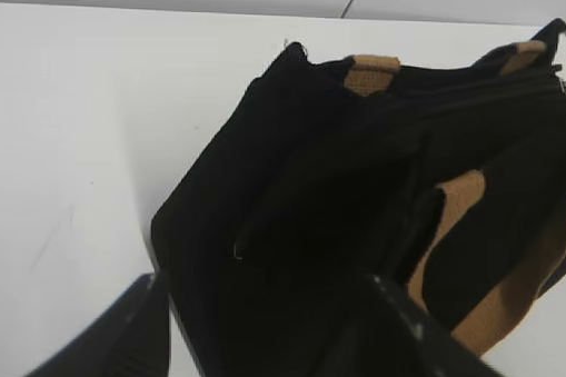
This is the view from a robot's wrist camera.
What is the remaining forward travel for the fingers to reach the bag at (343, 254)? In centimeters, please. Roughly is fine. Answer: 10 cm.
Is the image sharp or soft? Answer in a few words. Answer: Rather soft and slightly blurry.
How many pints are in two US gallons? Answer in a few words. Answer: Sixteen US pints.
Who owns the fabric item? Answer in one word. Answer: Unknown
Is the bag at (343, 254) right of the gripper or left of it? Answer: Right.
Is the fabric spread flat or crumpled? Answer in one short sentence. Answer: The fabric is crumpled.
